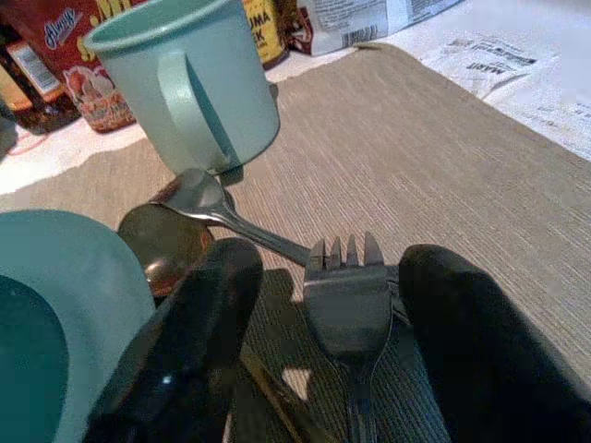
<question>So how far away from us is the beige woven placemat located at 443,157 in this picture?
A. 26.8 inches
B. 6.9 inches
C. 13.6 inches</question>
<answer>B</answer>
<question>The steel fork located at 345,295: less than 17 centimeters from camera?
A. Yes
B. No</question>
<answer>A</answer>
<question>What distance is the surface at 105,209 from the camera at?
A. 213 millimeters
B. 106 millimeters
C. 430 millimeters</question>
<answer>A</answer>
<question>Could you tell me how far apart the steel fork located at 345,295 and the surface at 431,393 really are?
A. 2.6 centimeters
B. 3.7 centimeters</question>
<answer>B</answer>
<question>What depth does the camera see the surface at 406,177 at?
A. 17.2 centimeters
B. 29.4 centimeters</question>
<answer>A</answer>
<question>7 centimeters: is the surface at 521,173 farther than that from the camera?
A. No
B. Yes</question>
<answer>B</answer>
